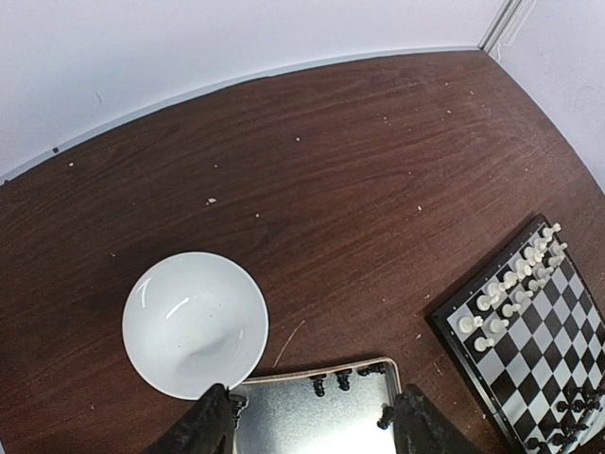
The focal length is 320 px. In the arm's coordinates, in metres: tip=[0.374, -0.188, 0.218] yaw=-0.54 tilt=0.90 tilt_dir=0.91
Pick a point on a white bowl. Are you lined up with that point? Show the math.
White bowl: at (196, 319)
Going straight down, the gripper lands at: (281, 389)
Error right in the picture ~ -0.084 m
Error up in the picture ~ 0.060 m
Picture right, in the arm's axes = (cos(yaw), sin(yaw)) = (cos(-0.54), sin(-0.54)) = (0.858, -0.514)
Picture up, in the arm's axes = (-sin(yaw), cos(yaw)) = (0.514, 0.858)
Move = error right * picture right + error up * picture up = -0.084 * (0.858, -0.514) + 0.060 * (0.514, 0.858) = (-0.041, 0.095) m
New position = tip + move = (0.374, -0.188) + (-0.041, 0.095) = (0.333, -0.093) m
Distance to move = sqrt((-0.041)**2 + 0.095**2) = 0.103 m
Lined up (within 0.02 m)? 0.103 >= 0.02, so no
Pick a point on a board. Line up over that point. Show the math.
Board: at (549, 354)
Going straight down, the gripper lands at: (281, 389)
Error right in the picture ~ 0.338 m
Error up in the picture ~ 0.012 m
Picture right, in the arm's axes = (cos(yaw), sin(yaw)) = (cos(-0.54), sin(-0.54)) = (0.858, -0.514)
Picture up, in the arm's axes = (-sin(yaw), cos(yaw)) = (0.514, 0.858)
Move = error right * picture right + error up * picture up = 0.338 * (0.858, -0.514) + 0.012 * (0.514, 0.858) = (0.296, -0.163) m
New position = tip + move = (0.374, -0.188) + (0.296, -0.163) = (0.670, -0.351) m
Distance to move = sqrt(0.296**2 + (-0.163)**2) = 0.338 m
Already lined up (within 0.02 m)? 0.338 >= 0.02, so no
